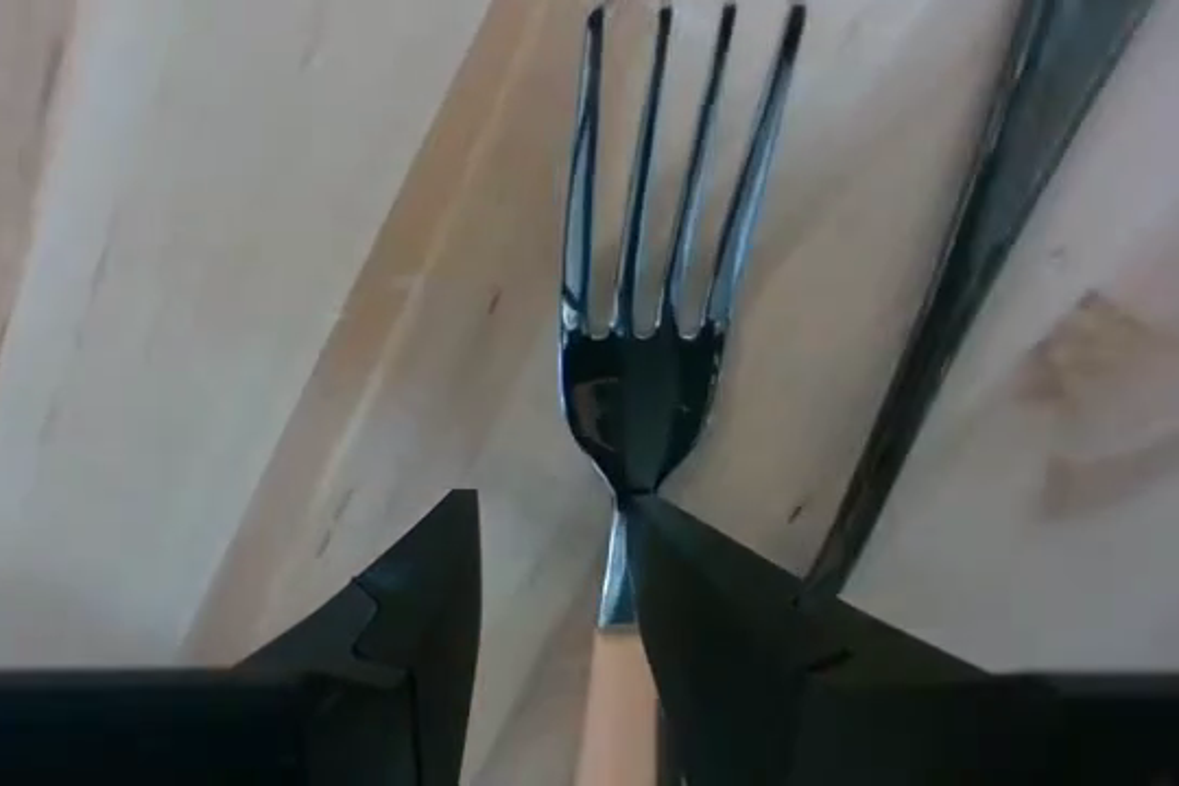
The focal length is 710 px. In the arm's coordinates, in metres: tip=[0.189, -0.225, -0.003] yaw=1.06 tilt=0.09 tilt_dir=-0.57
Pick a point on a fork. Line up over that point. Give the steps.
Fork: pixel (640, 367)
Going straight down, the gripper lands at: (555, 500)
Gap right in the picture ≈ 0.011 m
Gap up in the picture ≈ 0.025 m
Picture right, in the arm's axes = (cos(yaw), sin(yaw)) = (cos(1.06), sin(1.06)) = (0.489, 0.872)
Picture up, in the arm's axes = (-sin(yaw), cos(yaw)) = (-0.872, 0.489)
Move = gap right · picture right + gap up · picture up = 0.011 · (0.489, 0.872) + 0.025 · (-0.872, 0.489) = (-0.016, 0.022) m
New position = tip + move = (0.189, -0.225) + (-0.016, 0.022) = (0.173, -0.203) m
Length of the move = √((-0.016)² + 0.022²) = 0.027 m
Lined up to begin with (within 0.02 m)? 0.027 ≥ 0.02, so no
